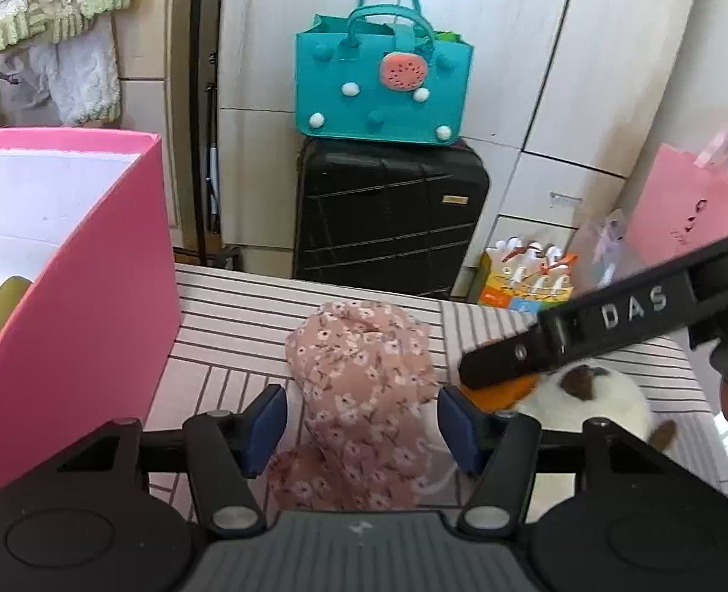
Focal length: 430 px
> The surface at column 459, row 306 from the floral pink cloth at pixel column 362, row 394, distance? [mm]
About 155 mm apart.
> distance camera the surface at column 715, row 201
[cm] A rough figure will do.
Close to 59 cm.
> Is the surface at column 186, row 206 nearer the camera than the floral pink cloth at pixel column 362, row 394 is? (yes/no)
no
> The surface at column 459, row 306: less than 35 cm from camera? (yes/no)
yes
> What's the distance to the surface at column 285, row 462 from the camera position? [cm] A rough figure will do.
I'd say 14 cm.
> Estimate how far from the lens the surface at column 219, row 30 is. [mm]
727 mm.
